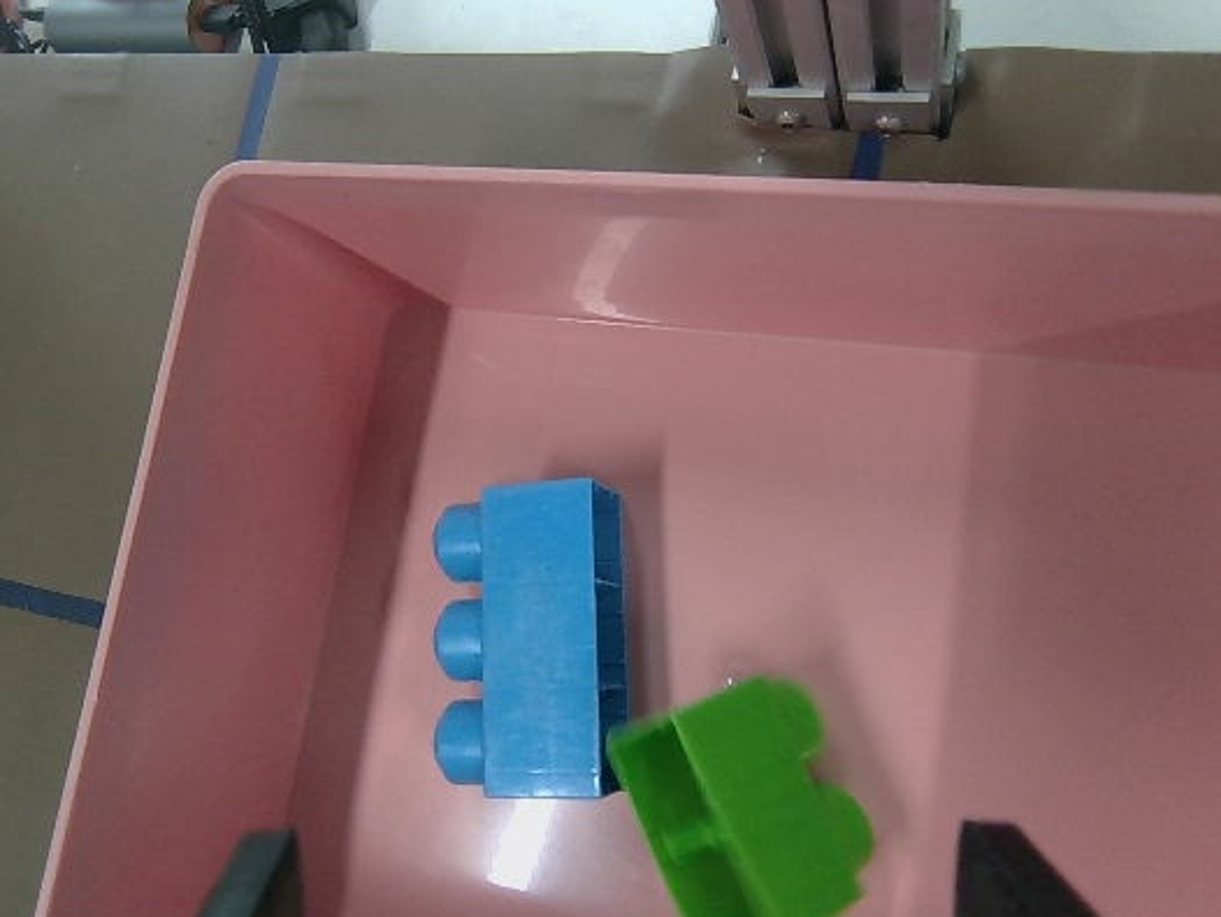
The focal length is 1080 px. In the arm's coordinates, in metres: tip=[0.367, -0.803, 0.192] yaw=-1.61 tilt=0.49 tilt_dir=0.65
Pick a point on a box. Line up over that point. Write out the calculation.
Box: pixel (938, 444)
Going straight down, the gripper lands at: (763, 801)
Offset right in the picture: about 0.055 m
Offset up in the picture: about 0.102 m
Picture right, in the arm's axes = (cos(yaw), sin(yaw)) = (cos(-1.61), sin(-1.61)) = (-0.039, -0.999)
Picture up, in the arm's axes = (-sin(yaw), cos(yaw)) = (0.999, -0.039)
Move = offset right * picture right + offset up * picture up = 0.055 * (-0.039, -0.999) + 0.102 * (0.999, -0.039) = (0.100, -0.059) m
Target = tip + move = (0.367, -0.803) + (0.100, -0.059) = (0.467, -0.862) m
Length of the move = sqrt(0.100^2 + (-0.059)^2) = 0.116 m
Already lined up (within 0.02 m)? 0.116 >= 0.02, so no
